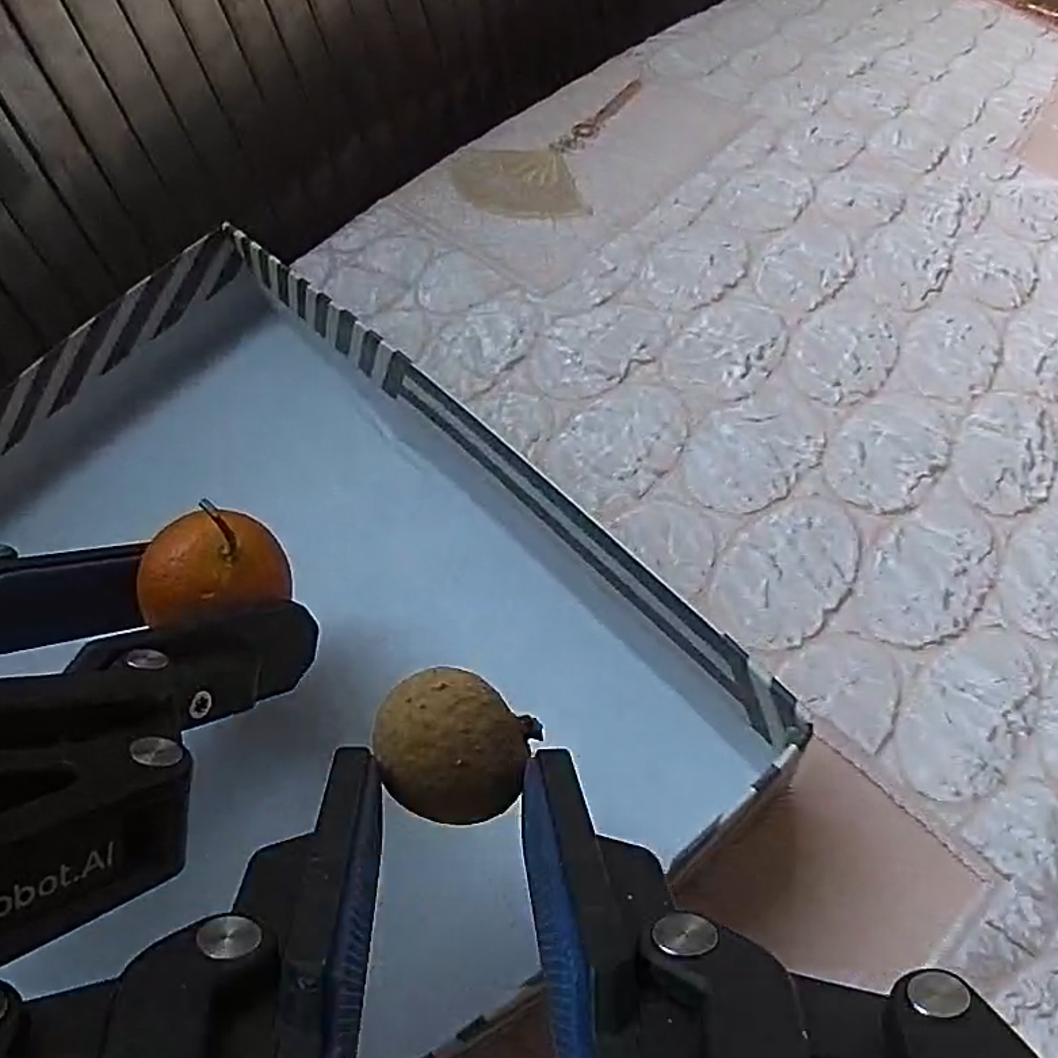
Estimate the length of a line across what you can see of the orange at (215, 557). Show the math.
Actual size: about 3.1 cm
Edges: (134, 574), (280, 544)
Apparent size = sqrt((280 - 134)^2 + (574 - 544)^2) = 149 px
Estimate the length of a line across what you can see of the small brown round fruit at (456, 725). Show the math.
Actual size: about 2.3 cm
Edges: (424, 817), (475, 673)
Apparent size = sqrt((475 - 424)^2 + (817 - 673)^2) = 153 px
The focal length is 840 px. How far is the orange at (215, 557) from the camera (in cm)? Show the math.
Depth = focal length * actual size / apparent size = 840 * 3.1 / 149 = 17.5 cm
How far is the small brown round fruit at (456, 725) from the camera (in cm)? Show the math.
Depth = focal length * actual size / apparent size = 840 * 2.3 / 153 = 12.6 cm
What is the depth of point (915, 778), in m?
0.149
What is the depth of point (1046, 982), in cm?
11.8
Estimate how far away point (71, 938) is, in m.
0.175
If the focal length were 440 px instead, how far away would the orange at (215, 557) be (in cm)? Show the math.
Depth = focal length * actual size / apparent size = 440 * 3.1 / 149 = 9.2 cm
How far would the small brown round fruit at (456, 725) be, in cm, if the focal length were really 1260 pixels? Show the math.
Depth = focal length * actual size / apparent size = 1260 * 2.3 / 153 = 18.9 cm
